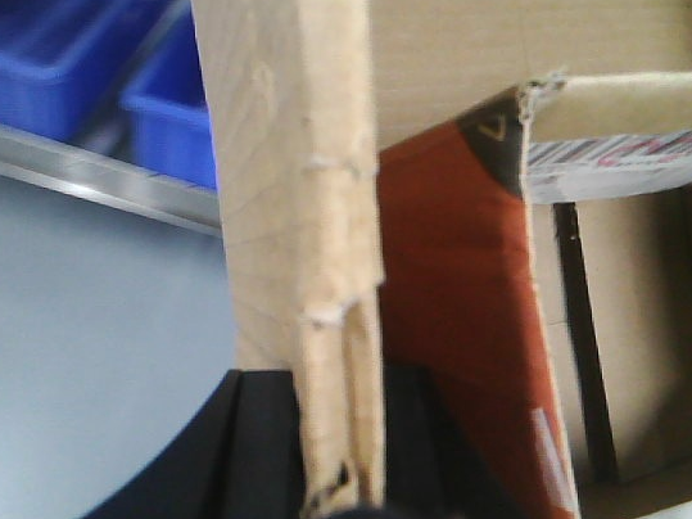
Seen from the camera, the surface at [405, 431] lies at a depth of 86 millimetres.
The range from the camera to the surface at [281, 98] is 91 millimetres.
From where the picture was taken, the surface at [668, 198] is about 306 millimetres away.
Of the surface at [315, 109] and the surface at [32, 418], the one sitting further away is the surface at [32, 418].
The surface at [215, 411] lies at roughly 91 millimetres from the camera.
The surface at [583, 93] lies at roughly 121 millimetres from the camera.
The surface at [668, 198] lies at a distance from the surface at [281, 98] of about 268 millimetres.
